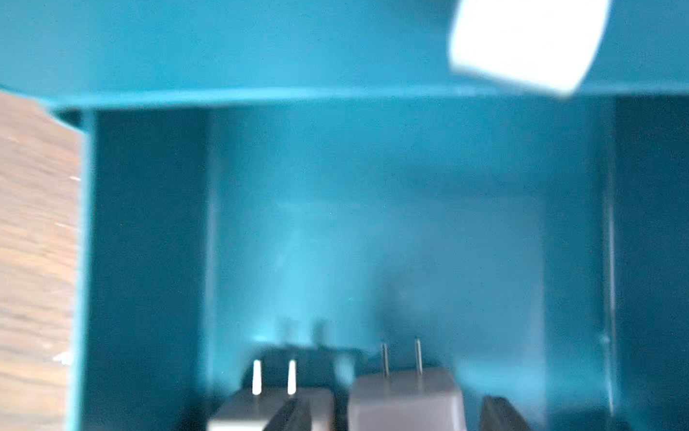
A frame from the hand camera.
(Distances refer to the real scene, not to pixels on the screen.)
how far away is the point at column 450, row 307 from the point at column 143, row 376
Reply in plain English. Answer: I'd say 116 mm.
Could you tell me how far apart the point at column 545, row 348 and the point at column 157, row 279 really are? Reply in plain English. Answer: Around 158 mm, point to point.
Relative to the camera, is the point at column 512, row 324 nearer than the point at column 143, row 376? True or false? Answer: false
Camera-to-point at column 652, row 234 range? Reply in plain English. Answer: Estimated at 119 mm.
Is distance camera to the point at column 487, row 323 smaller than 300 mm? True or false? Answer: true
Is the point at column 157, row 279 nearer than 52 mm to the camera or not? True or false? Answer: false
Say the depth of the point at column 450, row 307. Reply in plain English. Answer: 139 mm, roughly.
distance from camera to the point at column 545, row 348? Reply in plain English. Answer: I'd say 134 mm.
